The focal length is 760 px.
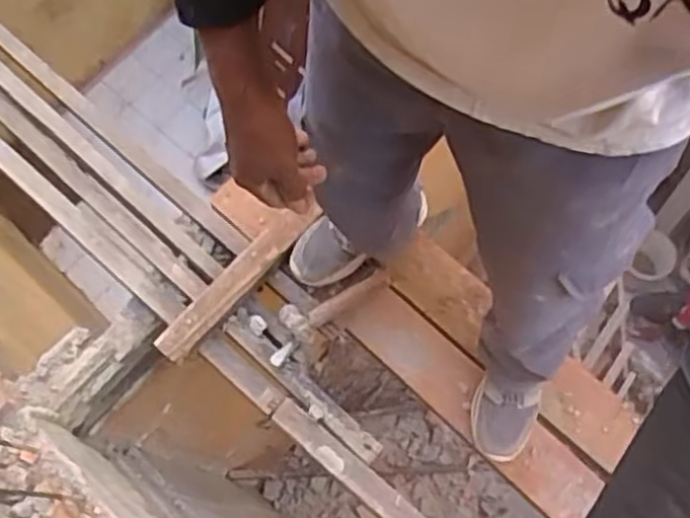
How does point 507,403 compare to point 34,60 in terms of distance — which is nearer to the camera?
point 507,403

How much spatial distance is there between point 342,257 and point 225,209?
0.26m

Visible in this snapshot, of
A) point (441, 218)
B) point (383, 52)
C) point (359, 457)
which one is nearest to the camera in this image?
point (383, 52)

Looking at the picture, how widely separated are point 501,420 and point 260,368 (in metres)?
0.44

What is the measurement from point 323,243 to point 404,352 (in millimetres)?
250

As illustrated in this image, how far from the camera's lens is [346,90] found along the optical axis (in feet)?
2.55

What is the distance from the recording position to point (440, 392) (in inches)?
54.26

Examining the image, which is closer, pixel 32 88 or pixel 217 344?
pixel 217 344

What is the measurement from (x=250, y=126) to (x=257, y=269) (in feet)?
2.51

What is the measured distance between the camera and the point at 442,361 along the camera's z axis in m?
1.39

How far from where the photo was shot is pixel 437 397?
1.38 meters

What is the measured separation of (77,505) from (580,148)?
978 mm

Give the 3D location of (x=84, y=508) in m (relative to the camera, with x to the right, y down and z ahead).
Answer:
(-0.422, 0.404, 1.209)

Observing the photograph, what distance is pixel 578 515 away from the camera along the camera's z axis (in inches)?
50.85

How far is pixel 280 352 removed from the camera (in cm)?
135.8

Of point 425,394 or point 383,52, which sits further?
point 425,394

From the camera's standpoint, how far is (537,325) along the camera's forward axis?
3.098 feet

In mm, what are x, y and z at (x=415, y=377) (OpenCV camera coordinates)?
(131, 218, 1382)

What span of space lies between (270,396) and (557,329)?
0.56 m

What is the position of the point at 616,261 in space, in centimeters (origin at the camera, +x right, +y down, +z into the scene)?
(30.1, 0.2, 83.8)

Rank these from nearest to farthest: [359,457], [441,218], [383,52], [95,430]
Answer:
[383,52]
[359,457]
[441,218]
[95,430]

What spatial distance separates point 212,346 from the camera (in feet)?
4.44

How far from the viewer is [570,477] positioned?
4.236ft
